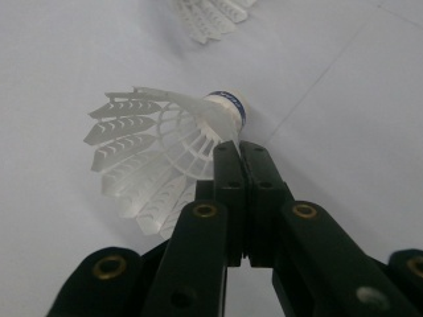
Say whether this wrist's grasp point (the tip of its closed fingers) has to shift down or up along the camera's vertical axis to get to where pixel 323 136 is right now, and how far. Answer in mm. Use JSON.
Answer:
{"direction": "up", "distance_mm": 19}

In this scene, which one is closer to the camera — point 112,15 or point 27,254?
point 27,254

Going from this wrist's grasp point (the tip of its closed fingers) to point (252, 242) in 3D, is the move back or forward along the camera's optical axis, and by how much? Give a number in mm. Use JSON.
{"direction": "back", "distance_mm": 29}

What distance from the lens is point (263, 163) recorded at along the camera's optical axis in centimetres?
9.6

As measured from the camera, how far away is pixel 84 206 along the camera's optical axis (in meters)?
0.165

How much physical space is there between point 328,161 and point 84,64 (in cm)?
17.1

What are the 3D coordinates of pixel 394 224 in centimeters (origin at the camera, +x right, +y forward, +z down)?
(9.4, 14.6, 3.4)

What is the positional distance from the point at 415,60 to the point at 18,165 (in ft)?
0.831

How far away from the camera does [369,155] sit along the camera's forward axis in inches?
6.25

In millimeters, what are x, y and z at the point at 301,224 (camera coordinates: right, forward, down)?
(22, 69, 16)

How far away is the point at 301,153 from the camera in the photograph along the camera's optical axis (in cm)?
16.2

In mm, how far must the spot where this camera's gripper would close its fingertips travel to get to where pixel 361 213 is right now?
81

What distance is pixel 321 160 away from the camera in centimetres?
16.0

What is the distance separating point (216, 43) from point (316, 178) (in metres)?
0.109

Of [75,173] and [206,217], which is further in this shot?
[75,173]

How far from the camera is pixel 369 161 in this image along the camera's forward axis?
15.7cm

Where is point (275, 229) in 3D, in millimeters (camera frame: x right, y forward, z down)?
(18, 79, 19)

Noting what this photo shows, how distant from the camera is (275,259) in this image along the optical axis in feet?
0.261

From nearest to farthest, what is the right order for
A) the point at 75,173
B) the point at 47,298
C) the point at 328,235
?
the point at 328,235
the point at 47,298
the point at 75,173

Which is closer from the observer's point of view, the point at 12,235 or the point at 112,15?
the point at 12,235

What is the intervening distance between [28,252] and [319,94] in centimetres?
19.1

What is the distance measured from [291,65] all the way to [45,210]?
0.565 ft

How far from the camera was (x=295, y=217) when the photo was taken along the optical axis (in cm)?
7.2

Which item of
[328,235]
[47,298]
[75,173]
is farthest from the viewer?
[75,173]

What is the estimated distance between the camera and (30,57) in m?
0.204

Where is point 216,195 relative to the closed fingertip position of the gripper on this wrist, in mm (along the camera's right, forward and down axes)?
(-9, -30, 4)

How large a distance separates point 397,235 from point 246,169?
4.09 inches
